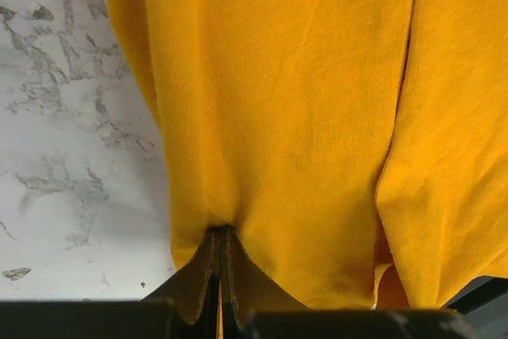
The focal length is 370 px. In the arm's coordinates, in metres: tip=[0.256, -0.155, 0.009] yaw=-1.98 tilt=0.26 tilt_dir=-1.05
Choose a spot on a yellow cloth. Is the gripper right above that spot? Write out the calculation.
Yellow cloth: pixel (335, 101)
Where the gripper would land: (220, 231)
Offset right in the picture ≈ 0.038 m
Offset up in the picture ≈ 0.056 m
Picture right, in the arm's axes = (cos(yaw), sin(yaw)) = (cos(-1.98), sin(-1.98)) = (-0.398, -0.917)
Picture up, in the arm's axes = (-sin(yaw), cos(yaw)) = (0.917, -0.398)
Move = offset right × picture right + offset up × picture up = 0.038 × (-0.398, -0.917) + 0.056 × (0.917, -0.398) = (0.036, -0.057) m
New position = tip + move = (0.256, -0.155) + (0.036, -0.057) = (0.292, -0.212) m
Length of the move = √(0.036² + (-0.057)²) = 0.067 m
Lined up (within 0.02 m)? 0.067 ≥ 0.02, so no
